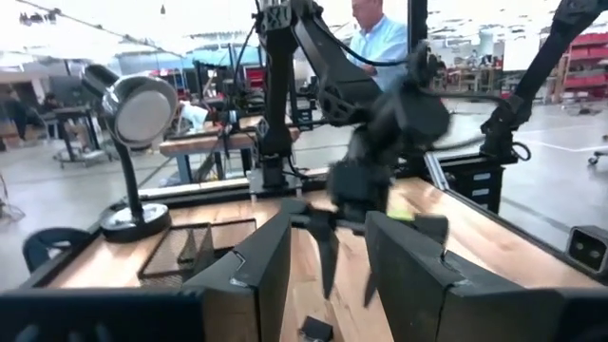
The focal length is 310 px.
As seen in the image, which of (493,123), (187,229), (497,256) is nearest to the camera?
(187,229)

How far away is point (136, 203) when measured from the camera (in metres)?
0.666

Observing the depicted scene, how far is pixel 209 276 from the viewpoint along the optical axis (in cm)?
6.1

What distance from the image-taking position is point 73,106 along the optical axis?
490.7 cm

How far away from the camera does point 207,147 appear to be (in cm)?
180.4

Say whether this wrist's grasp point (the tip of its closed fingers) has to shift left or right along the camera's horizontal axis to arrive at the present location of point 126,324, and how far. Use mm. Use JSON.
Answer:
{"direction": "left", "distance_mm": 31}

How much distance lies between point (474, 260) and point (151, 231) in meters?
0.578

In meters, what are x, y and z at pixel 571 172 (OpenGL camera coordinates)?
(2.647, 0.011, -3.033)

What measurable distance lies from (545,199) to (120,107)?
3116mm

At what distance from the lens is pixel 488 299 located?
49 mm

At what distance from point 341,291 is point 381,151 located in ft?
0.633

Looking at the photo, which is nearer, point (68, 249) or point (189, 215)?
point (68, 249)

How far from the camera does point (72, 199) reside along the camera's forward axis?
3494mm

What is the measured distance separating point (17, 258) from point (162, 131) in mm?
2697

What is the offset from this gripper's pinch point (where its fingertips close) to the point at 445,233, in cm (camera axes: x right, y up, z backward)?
(13.3, -4.2, -20.6)

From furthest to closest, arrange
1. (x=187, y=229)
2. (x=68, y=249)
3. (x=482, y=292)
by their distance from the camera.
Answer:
(x=68, y=249)
(x=187, y=229)
(x=482, y=292)

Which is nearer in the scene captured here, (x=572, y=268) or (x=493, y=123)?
(x=572, y=268)

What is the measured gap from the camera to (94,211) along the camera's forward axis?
10.181 feet

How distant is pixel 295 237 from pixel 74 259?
39.6 cm

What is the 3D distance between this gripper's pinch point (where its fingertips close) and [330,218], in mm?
238

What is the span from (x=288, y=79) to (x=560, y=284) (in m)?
0.552

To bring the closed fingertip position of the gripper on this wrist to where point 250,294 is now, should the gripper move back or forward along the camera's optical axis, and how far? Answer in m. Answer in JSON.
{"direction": "back", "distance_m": 0.056}

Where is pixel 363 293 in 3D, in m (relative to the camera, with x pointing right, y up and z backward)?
(0.074, -0.154, -0.394)

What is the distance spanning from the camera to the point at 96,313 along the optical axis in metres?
0.034

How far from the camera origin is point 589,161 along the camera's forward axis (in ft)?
10.680

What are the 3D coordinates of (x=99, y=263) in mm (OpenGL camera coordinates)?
(-355, -155, -524)

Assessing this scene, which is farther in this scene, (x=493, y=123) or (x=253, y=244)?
(x=493, y=123)
